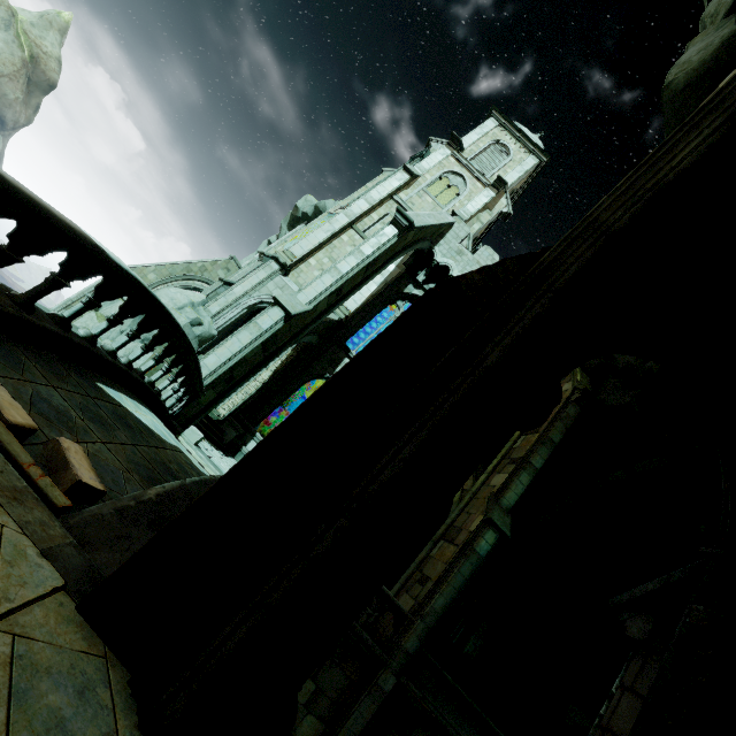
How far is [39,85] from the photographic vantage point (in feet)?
157

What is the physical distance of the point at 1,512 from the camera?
6.32 feet

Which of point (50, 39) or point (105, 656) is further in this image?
point (50, 39)

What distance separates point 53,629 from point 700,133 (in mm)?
4894

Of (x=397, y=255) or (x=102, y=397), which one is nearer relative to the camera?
(x=102, y=397)

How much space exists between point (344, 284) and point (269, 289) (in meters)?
6.06

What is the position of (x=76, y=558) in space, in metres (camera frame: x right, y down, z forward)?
(-1.88, 1.23, 2.37)

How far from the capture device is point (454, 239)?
68.5 feet

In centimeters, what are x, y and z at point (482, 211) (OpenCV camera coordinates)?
(760, -1043, 2445)

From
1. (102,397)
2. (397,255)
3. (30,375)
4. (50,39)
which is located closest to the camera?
(30,375)

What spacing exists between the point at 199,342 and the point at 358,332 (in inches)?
314

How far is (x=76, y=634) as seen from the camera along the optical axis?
5.76 feet

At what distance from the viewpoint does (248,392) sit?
16.9m

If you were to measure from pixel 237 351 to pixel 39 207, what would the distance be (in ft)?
27.1

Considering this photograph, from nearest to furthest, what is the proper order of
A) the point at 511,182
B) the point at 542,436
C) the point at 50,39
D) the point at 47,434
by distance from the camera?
the point at 47,434 → the point at 542,436 → the point at 511,182 → the point at 50,39

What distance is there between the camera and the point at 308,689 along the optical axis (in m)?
9.80

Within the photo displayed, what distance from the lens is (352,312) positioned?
19250mm

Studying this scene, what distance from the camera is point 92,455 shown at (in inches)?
154

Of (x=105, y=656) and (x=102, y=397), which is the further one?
(x=102, y=397)

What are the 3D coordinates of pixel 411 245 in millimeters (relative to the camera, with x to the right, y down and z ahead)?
(2010, -5710, 17156)

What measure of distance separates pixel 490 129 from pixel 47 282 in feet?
101

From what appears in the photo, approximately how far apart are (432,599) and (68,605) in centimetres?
1121

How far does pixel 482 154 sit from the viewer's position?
26.4 metres
